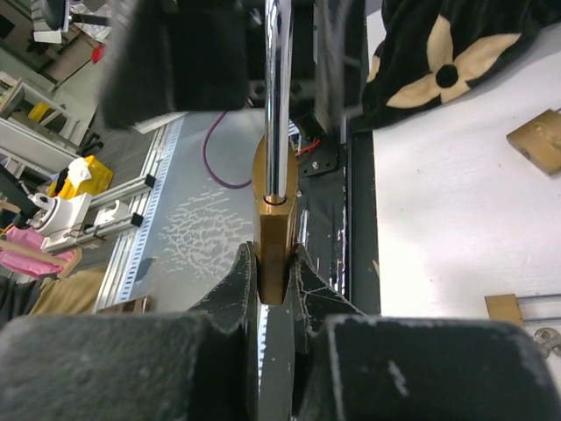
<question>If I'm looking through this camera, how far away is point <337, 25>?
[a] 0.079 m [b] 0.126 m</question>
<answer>[b]</answer>
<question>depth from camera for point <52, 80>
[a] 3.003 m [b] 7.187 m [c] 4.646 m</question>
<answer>[c]</answer>
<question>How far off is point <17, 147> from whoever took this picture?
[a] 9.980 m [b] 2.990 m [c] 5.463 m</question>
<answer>[b]</answer>
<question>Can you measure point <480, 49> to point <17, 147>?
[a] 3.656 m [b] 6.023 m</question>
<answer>[a]</answer>
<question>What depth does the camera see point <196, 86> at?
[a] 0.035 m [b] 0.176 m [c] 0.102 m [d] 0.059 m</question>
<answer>[b]</answer>
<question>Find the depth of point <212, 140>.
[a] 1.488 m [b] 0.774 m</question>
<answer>[b]</answer>
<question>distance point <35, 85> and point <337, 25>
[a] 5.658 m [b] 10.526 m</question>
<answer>[a]</answer>
